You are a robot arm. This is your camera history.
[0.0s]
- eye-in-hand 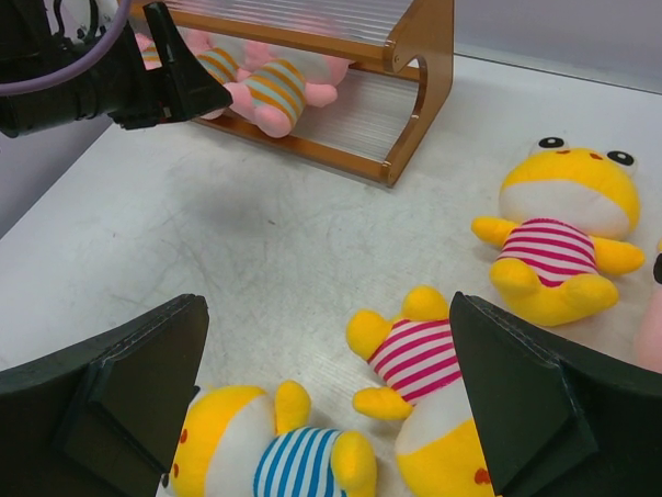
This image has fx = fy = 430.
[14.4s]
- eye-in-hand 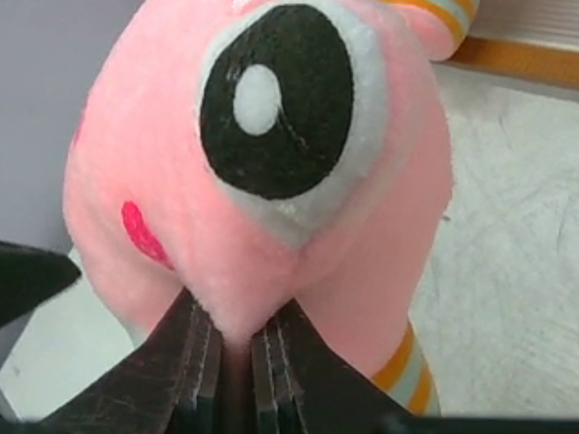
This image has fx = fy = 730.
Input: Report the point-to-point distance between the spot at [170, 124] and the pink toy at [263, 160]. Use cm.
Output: about 2.9 centimetres
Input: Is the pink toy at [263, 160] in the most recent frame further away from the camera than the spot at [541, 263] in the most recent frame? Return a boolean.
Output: false
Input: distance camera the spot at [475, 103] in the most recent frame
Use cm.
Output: about 49.8 centimetres
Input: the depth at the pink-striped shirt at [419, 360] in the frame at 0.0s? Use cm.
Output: about 35.3 centimetres
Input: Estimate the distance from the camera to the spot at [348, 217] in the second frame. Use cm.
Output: about 11.1 centimetres
